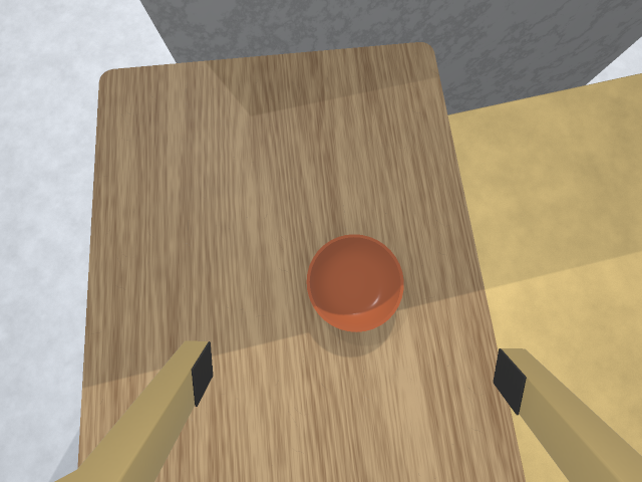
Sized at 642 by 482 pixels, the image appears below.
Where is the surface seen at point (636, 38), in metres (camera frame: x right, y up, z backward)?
(0.891, 0.571, -0.914)

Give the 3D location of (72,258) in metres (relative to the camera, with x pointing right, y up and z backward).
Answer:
(-0.763, -0.054, -0.995)

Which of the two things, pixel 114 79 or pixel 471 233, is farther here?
pixel 114 79

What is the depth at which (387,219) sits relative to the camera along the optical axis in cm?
34.6

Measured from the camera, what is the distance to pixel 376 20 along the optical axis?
25.54 inches

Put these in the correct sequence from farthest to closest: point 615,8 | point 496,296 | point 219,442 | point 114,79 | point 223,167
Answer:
point 615,8
point 114,79
point 223,167
point 496,296
point 219,442

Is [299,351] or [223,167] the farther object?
[223,167]

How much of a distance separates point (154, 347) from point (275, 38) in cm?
59.7

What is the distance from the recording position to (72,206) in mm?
1032

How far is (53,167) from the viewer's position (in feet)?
3.483

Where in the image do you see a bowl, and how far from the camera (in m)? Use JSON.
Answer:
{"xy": [355, 283], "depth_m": 0.327}

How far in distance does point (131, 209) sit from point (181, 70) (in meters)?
0.177

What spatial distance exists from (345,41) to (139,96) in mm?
473

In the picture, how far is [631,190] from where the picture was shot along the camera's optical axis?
35.3 centimetres

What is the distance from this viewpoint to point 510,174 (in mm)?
357

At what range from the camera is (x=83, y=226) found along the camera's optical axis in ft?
3.338

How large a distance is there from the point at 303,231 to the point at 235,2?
459 mm

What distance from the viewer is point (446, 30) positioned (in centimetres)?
71.8
